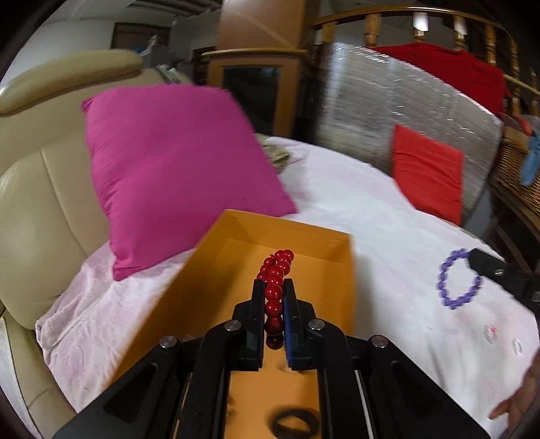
> How far is pixel x=233, y=157 from me, looking through this camera, in centimeters?
approximately 35.6 cm
> How far is pixel x=192, y=103 from me, looking through this camera, in centimeters?
approximately 32.0 cm
> How far is pixel x=222, y=165 from me, looking through this camera, in centimeters?
approximately 33.5 cm
> How far is pixel x=320, y=134 from me, looking through this camera, in centimeters?
approximately 92.6 cm
> How far is pixel x=214, y=246 from me, looking through this camera, in centimeters?
approximately 30.2 cm
> How far is pixel x=154, y=166 from me, looking through this camera, in centimeters?
approximately 25.7 cm
